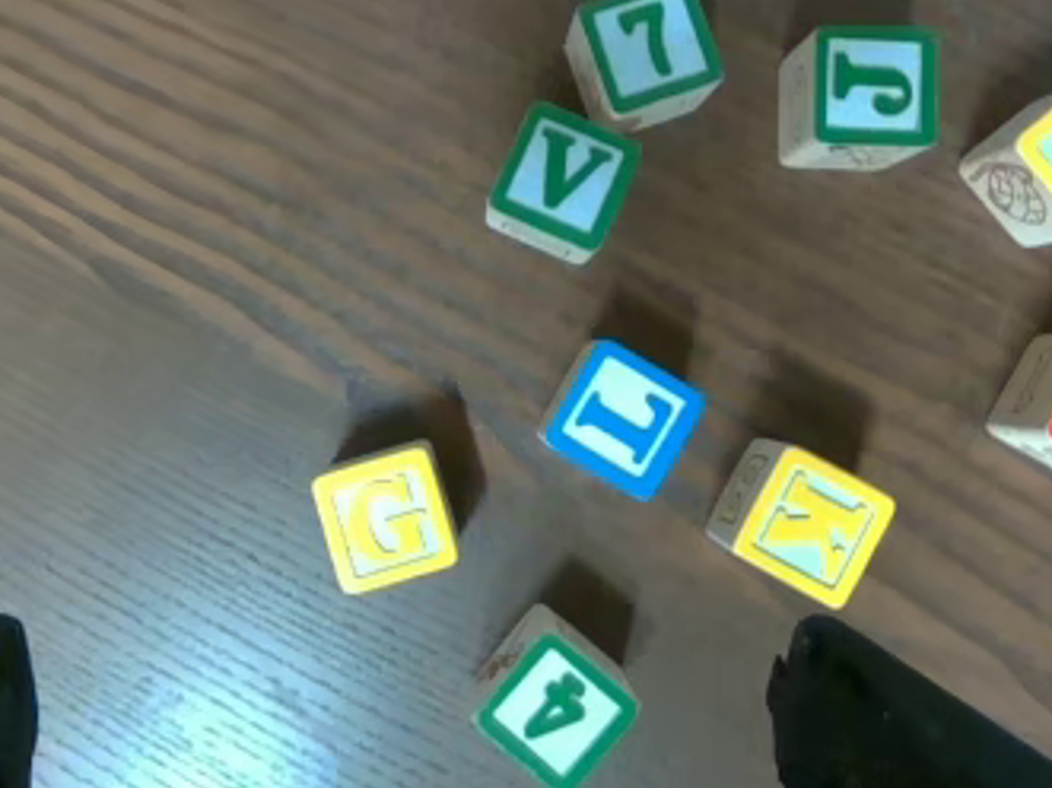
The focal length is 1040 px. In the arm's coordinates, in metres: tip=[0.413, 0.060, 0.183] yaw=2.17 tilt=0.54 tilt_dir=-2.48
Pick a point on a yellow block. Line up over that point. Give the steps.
Yellow block: pixel (382, 513)
Where the gripper would land: (413, 504)
Offset right in the picture ≈ -0.008 m
Offset up in the picture ≈ -0.002 m
Picture right, in the arm's axes = (cos(yaw), sin(yaw)) = (cos(2.17), sin(2.17)) = (-0.564, 0.826)
Picture up, in the arm's axes = (-sin(yaw), cos(yaw)) = (-0.826, -0.564)
Move = offset right · picture right + offset up · picture up = -0.008 · (-0.564, 0.826) + (-0.002) · (-0.826, -0.564) = (0.006, -0.005) m
New position = tip + move = (0.413, 0.060) + (0.006, -0.005) = (0.419, 0.055) m
Length of the move = √(0.006² + (-0.005)²) = 0.008 m
Lined up to begin with (within 0.02 m)? 0.008 < 0.02, so yes
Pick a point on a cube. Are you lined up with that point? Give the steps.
Cube: pixel (637, 42)
Where the gripper would land: (413, 504)
Offset right in the picture ≈ 0.055 m
Offset up in the picture ≈ 0.115 m
Picture right, in the arm's axes = (cos(yaw), sin(yaw)) = (cos(2.17), sin(2.17)) = (-0.564, 0.826)
Picture up, in the arm's axes = (-sin(yaw), cos(yaw)) = (-0.826, -0.564)
Move = offset right · picture right + offset up · picture up = 0.055 · (-0.564, 0.826) + 0.115 · (-0.826, -0.564) = (-0.126, -0.019) m
New position = tip + move = (0.413, 0.060) + (-0.126, -0.019) = (0.287, 0.041) m
Length of the move = √((-0.126)² + (-0.019)²) = 0.127 m
Lined up (within 0.02 m)? 0.127 ≥ 0.02, so no
